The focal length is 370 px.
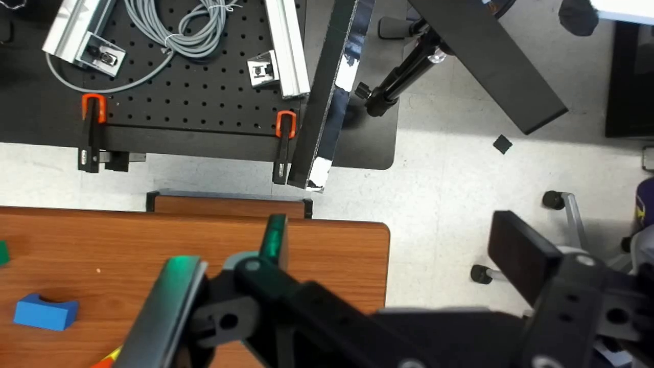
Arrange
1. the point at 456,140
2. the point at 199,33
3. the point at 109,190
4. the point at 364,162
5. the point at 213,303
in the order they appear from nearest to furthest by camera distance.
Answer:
1. the point at 213,303
2. the point at 199,33
3. the point at 364,162
4. the point at 109,190
5. the point at 456,140

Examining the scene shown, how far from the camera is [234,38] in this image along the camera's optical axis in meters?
0.532

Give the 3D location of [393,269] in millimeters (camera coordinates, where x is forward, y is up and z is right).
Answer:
(1347, -302, 239)

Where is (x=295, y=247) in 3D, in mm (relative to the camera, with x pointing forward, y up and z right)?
(543, -91, -46)

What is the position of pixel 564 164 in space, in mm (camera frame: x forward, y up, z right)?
(1390, 75, 878)

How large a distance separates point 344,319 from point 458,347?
0.086 ft

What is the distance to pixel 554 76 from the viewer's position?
1.358 metres

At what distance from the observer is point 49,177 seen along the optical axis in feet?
3.929

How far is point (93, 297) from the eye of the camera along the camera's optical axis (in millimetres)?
515

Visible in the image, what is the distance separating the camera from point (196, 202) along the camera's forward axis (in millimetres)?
785

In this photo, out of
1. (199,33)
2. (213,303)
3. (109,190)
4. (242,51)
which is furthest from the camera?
(109,190)

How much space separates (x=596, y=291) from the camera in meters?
0.094

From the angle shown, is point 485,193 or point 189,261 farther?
point 485,193

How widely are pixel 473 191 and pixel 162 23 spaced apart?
3.795 feet

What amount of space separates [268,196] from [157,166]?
0.373 metres

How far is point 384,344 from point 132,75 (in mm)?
558

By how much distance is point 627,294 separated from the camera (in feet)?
0.362

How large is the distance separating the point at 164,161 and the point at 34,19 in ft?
2.456

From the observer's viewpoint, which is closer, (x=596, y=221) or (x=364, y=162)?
(x=364, y=162)

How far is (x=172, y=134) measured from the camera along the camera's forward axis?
0.545m

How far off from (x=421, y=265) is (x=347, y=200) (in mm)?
364

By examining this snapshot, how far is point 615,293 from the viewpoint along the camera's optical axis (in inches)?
4.37

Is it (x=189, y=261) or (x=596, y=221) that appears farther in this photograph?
(x=596, y=221)
